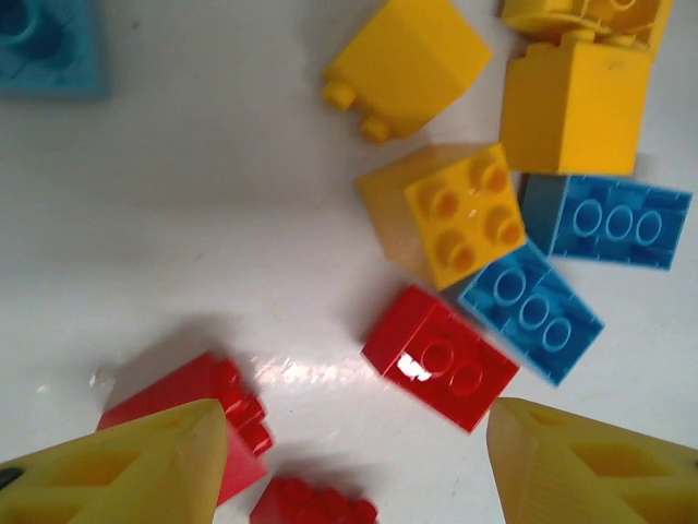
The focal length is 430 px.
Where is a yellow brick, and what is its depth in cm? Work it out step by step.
Location: (575, 93)
Edge pixels: (567, 173), (583, 31)
Size in pixels = sqrt((583 - 567)^2 + (173 - 31)^2) = 143 px
Physical size: about 4.3 cm
Distance = focal length * physical size / size in pixels = 430 * 4.3 / 143 = 12.9 cm
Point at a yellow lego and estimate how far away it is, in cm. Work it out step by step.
Location: (418, 55)
Edge pixels: (364, 28), (446, 106)
Size in pixels = sqrt((446 - 364)^2 + (106 - 28)^2) = 113 px
Physical size: about 3.1 cm
Distance = focal length * physical size / size in pixels = 430 * 3.1 / 113 = 11.8 cm
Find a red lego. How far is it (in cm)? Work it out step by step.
Location: (422, 348)
Edge pixels: (413, 393), (466, 323)
Size in pixels = sqrt((466 - 413)^2 + (393 - 323)^2) = 88 px
Physical size: about 3.0 cm
Distance = focal length * physical size / size in pixels = 430 * 3.0 / 88 = 14.7 cm
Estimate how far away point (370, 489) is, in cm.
17.8
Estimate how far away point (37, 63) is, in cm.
9.4
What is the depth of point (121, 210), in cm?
12.5
